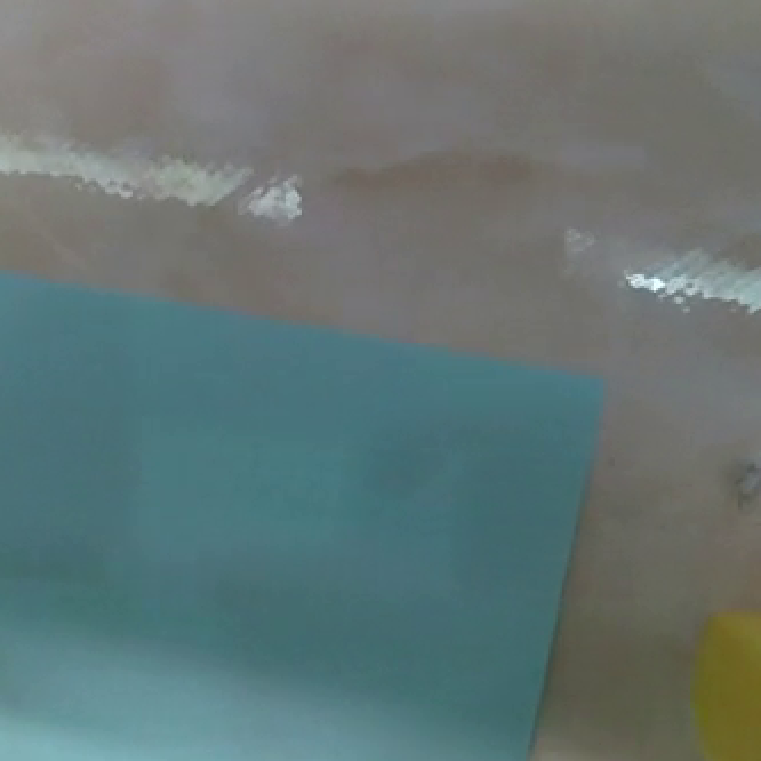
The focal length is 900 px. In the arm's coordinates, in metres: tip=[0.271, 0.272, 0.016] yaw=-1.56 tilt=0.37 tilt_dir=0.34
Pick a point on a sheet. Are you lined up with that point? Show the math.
Sheet: at (149, 538)
Going straight down, the gripper lands at: (321, 618)
Offset right in the image ≈ -0.020 m
Offset up in the image ≈ 0.009 m
Image right, in the arm's axes = (cos(yaw), sin(yaw)) = (cos(-1.56), sin(-1.56)) = (0.011, -1.000)
Image up, in the arm's axes = (-sin(yaw), cos(yaw)) = (1.000, 0.011)
Move = offset right × image right + offset up × image up = -0.020 × (0.011, -1.000) + 0.009 × (1.000, 0.011) = (0.009, 0.020) m
New position = tip + move = (0.271, 0.272) + (0.009, 0.020) = (0.280, 0.292) m
Length of the move = √(0.009² + 0.020²) = 0.022 m
Lined up (within 0.02 m)? 0.022 ≥ 0.02, so no
